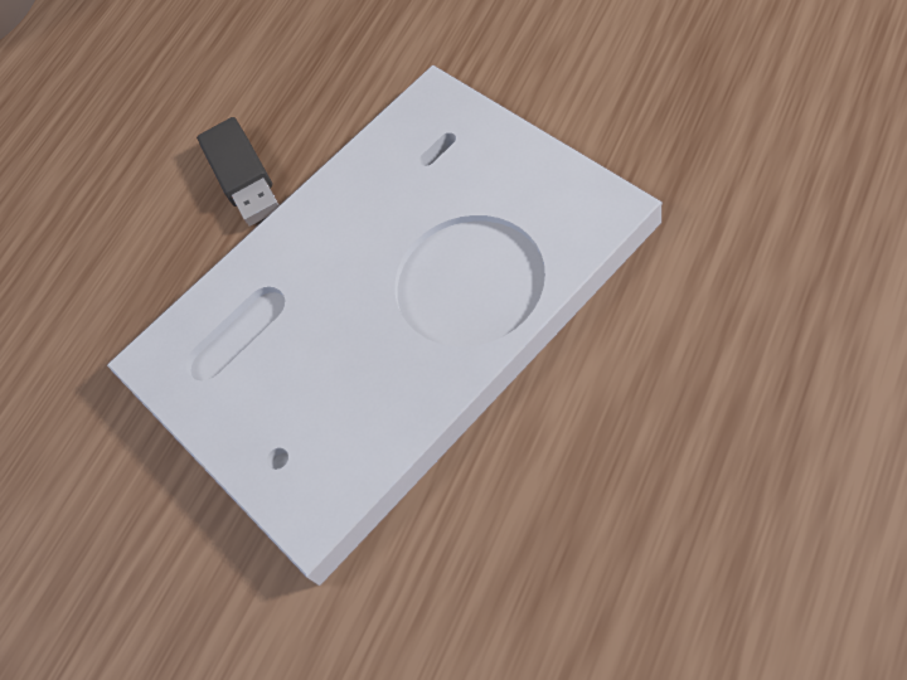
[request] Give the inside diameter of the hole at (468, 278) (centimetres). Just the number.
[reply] 4.4
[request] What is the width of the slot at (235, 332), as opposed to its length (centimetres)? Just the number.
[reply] 1.3
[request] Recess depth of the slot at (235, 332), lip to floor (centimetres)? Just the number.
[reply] 0.4
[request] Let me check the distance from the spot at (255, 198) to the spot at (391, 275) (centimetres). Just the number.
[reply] 6.1
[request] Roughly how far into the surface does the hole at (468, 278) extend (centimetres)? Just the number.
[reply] 0.3
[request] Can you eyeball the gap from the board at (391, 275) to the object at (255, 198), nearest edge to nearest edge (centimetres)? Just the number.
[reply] 0.6
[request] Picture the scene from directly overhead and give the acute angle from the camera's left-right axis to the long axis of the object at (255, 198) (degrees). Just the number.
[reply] 62
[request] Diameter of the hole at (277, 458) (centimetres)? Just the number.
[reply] 0.6
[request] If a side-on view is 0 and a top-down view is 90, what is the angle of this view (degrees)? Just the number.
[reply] 61
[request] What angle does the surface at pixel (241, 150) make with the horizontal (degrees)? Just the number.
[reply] 1
